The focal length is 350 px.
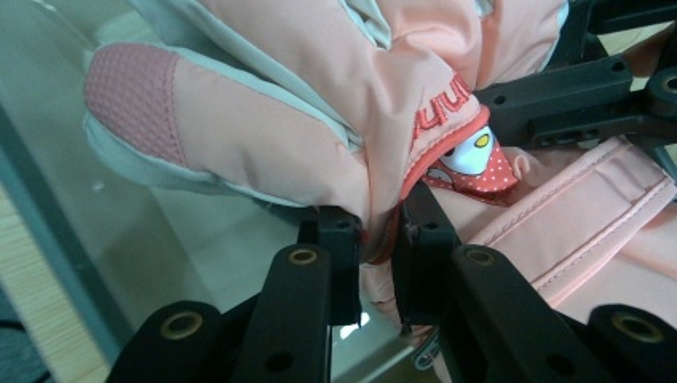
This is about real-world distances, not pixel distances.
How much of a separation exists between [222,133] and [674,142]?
0.11 metres

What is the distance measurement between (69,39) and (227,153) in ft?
0.52

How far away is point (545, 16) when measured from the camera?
0.09 metres

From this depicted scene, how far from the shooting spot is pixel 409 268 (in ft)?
0.24

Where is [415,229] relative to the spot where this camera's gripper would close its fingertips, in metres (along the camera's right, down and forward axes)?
(0.006, 0.000, -0.043)

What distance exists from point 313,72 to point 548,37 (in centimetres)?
6.8

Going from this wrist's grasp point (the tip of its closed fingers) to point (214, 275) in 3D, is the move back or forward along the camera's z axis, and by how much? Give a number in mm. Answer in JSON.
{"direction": "forward", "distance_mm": 62}

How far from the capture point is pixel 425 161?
0.08 m

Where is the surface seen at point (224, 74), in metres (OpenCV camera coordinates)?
(-0.023, -0.023, 0.068)

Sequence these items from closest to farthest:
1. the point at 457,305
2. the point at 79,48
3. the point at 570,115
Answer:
the point at 457,305 → the point at 570,115 → the point at 79,48

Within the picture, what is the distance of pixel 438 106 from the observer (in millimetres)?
78

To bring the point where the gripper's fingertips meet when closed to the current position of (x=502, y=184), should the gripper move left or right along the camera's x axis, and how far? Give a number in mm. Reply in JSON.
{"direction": "right", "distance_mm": 35}

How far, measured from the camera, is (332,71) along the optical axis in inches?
2.88

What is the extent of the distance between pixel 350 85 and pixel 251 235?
0.13 meters

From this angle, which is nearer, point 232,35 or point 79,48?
point 232,35

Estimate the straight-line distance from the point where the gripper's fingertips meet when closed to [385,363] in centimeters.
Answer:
11.2

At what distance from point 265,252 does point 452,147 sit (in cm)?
12.9

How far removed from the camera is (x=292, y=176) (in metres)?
0.07

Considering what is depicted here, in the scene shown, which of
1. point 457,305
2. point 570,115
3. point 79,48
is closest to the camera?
point 457,305

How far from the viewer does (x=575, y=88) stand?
0.289 feet

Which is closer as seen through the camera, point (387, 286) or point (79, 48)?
point (387, 286)

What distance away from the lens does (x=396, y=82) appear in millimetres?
74

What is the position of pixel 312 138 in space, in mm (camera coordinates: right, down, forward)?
(-6, -11, 74)

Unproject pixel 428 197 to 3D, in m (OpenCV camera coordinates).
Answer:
(0.021, 0.001, 0.081)

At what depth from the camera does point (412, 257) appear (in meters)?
0.07

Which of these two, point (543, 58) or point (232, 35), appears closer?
point (232, 35)

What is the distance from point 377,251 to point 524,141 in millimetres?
57
